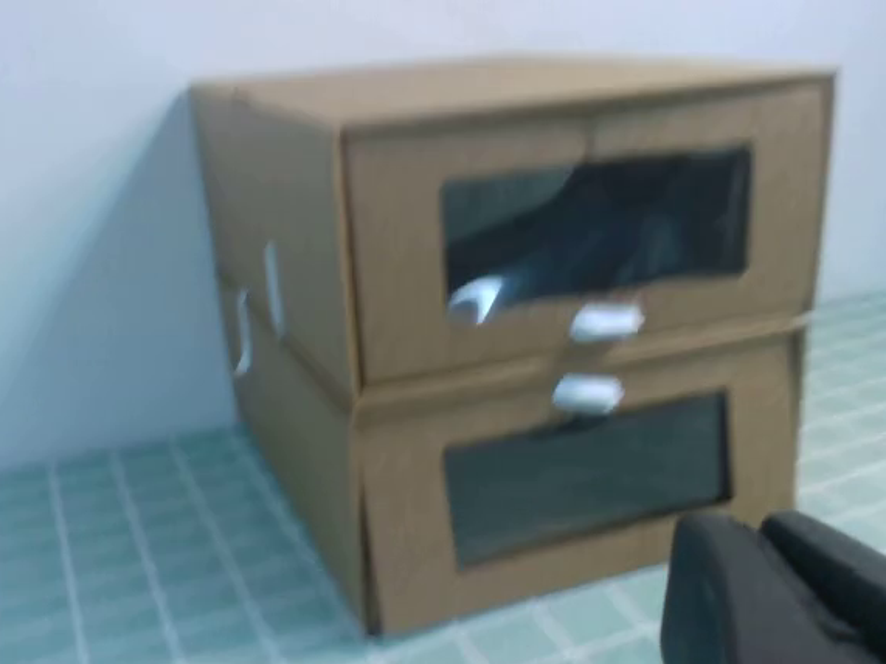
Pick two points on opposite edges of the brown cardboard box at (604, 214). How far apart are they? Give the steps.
Physical size ≈ 37.9 cm
Endpoints: (218, 248), (822, 196)
Size in the image = sqrt((822 - 218)^2 + (248 - 196)^2) = 606 px
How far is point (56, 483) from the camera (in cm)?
66.8
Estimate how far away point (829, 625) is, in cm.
8.9
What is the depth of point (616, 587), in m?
0.512
